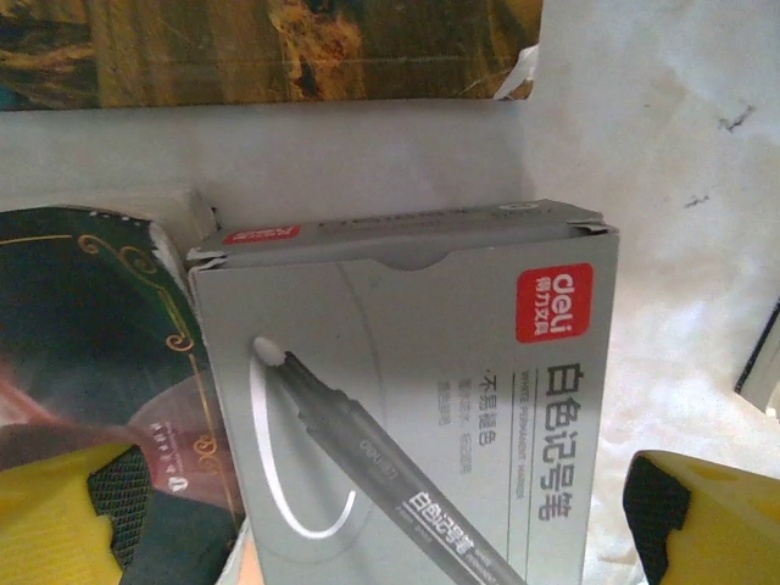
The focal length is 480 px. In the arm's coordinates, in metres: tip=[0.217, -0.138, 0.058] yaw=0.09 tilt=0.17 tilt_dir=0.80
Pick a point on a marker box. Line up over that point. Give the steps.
Marker box: pixel (413, 367)
Going straight down, the gripper lands at: (379, 438)
Error right in the picture ~ 0.008 m
Error up in the picture ~ 0.017 m
Picture right, in the arm's axes = (cos(yaw), sin(yaw)) = (cos(0.09), sin(0.09)) = (0.996, 0.090)
Picture up, in the arm's axes = (-sin(yaw), cos(yaw)) = (-0.090, 0.996)
Move = error right * picture right + error up * picture up = 0.008 * (0.996, 0.090) + 0.017 * (-0.090, 0.996) = (0.006, 0.018) m
Goal = tip + move = (0.217, -0.138) + (0.006, 0.018) = (0.223, -0.120) m
Length of the move = sqrt(0.006**2 + 0.018**2) = 0.019 m
Lined up already (within 0.02 m)? 0.019 < 0.02, so yes
